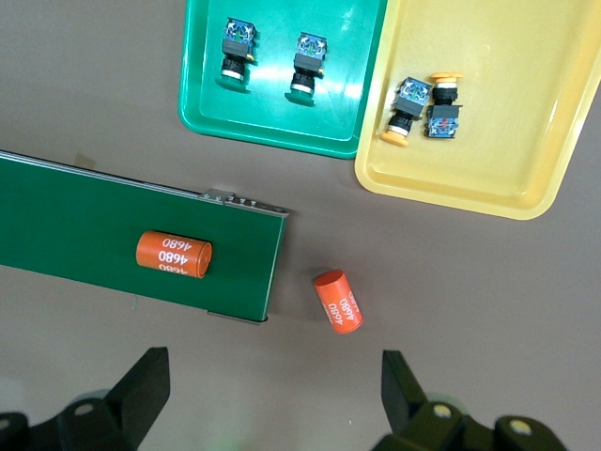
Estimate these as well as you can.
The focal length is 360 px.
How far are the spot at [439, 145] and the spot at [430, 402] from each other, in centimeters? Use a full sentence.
The distance separating the spot at [439, 145] and the spot at [430, 402] is roughly 43.4 centimeters.
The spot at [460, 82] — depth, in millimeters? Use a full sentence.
The depth of the spot at [460, 82] is 463 millimeters.
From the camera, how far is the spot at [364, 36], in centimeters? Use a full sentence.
The spot at [364, 36] has a depth from the camera of 45.6 centimeters.
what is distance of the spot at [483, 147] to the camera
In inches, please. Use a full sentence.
In this image, the depth of the spot at [483, 147] is roughly 19.0 inches.
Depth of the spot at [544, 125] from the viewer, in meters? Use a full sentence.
The spot at [544, 125] sits 0.470 meters from the camera.
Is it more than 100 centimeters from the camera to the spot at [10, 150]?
no
